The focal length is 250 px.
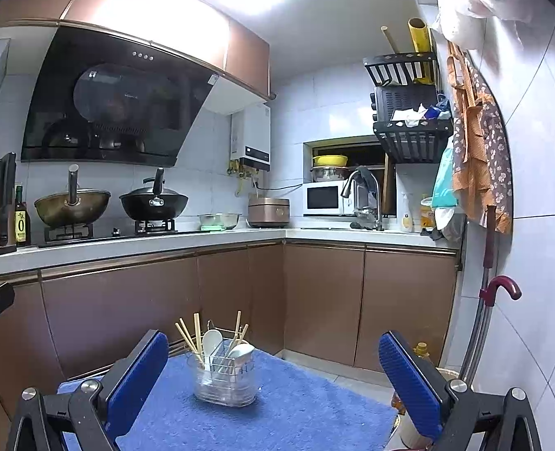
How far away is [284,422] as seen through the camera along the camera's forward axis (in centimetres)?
38.5

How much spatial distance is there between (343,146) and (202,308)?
1.656m

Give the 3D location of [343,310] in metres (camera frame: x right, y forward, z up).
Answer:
(0.346, 1.226, -0.431)

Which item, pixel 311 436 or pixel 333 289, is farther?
pixel 333 289

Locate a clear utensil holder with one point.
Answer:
[223,383]

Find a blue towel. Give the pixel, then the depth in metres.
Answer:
(245, 446), 0.316 metres

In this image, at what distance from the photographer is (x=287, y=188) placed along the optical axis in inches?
81.48

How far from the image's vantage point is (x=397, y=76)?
44.82 inches

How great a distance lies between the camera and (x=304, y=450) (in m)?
0.307

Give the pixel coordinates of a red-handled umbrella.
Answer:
(489,293)

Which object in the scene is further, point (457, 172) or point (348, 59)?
point (348, 59)

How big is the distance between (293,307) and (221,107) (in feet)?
4.676

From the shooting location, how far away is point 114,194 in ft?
3.728

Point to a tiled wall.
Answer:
(544, 303)

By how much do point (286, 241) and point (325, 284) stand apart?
0.321 m

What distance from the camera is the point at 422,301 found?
0.997 meters

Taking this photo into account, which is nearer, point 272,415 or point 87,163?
point 272,415

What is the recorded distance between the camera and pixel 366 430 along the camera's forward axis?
13.50 inches

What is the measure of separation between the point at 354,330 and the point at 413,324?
318 mm

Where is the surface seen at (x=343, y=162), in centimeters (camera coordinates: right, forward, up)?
(50.7, 188.6, 49.8)

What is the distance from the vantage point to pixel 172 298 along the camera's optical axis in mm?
809

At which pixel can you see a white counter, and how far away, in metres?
(113, 249), 0.623 metres
